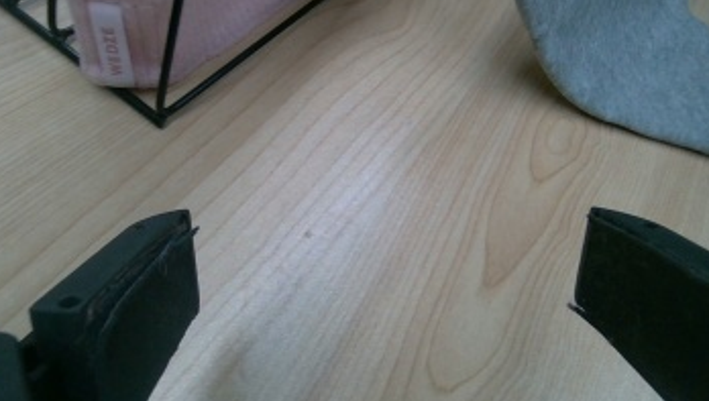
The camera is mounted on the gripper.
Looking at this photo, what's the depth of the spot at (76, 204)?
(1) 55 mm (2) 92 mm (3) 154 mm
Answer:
3
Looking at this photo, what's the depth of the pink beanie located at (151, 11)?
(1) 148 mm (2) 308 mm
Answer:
1
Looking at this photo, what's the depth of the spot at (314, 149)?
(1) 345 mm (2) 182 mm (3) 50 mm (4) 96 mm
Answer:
2
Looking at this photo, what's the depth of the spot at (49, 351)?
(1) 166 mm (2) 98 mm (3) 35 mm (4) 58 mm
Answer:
4
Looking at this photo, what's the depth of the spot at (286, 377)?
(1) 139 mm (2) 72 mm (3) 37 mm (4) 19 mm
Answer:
1
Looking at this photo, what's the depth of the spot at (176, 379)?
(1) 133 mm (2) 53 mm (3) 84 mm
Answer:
1
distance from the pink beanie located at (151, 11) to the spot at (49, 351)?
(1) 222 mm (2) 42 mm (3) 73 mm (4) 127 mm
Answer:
4
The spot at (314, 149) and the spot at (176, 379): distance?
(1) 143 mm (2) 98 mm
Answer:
2
